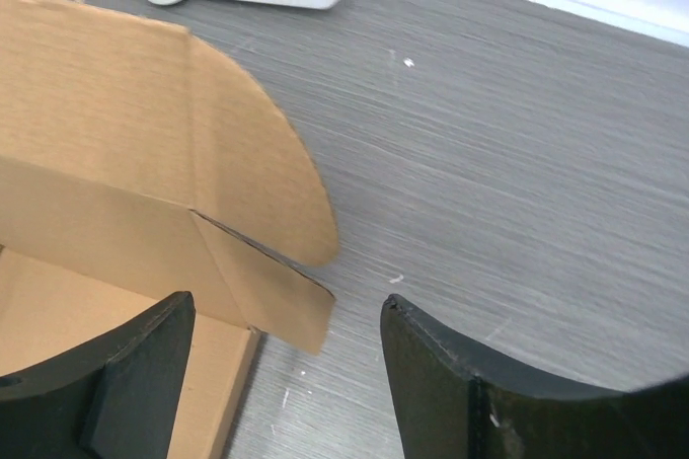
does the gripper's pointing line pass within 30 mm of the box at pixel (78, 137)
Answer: nope
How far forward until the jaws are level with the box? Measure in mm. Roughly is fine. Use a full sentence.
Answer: The box lies ahead of the gripper tips, along the gripper axis, by 42 mm.
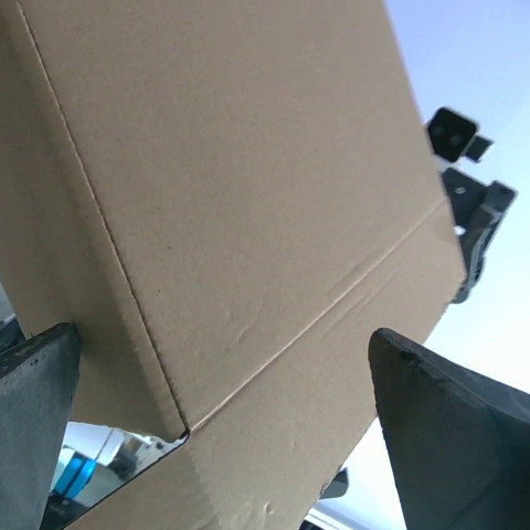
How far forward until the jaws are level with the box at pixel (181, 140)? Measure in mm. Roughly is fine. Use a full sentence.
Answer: The box lies ahead of the gripper tips, along the gripper axis, by 40 mm.
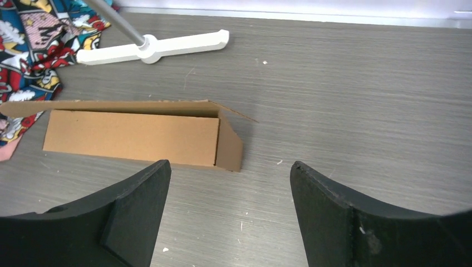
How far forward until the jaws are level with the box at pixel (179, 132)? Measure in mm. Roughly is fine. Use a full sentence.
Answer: The box lies ahead of the gripper tips, along the gripper axis, by 118 mm.
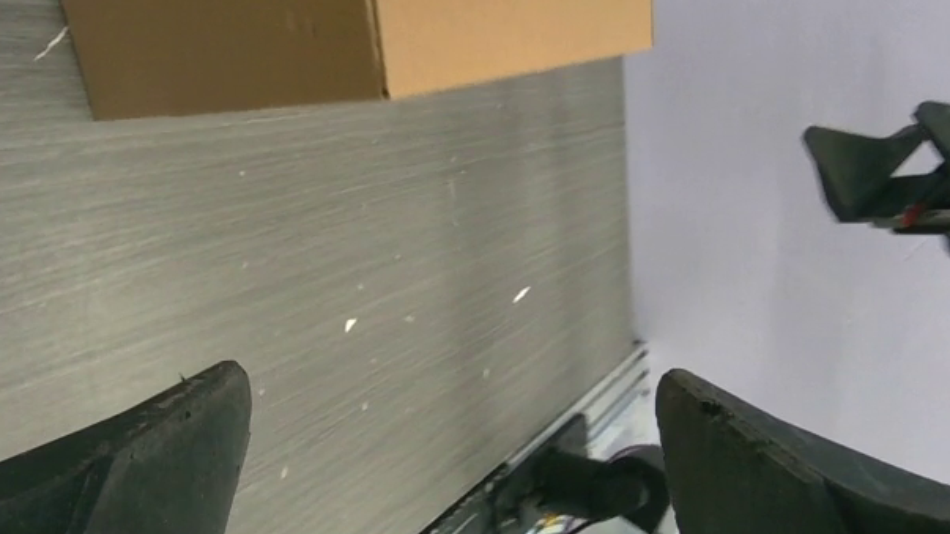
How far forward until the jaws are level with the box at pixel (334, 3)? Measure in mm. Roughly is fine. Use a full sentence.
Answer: The box lies ahead of the gripper tips, along the gripper axis, by 131 mm.
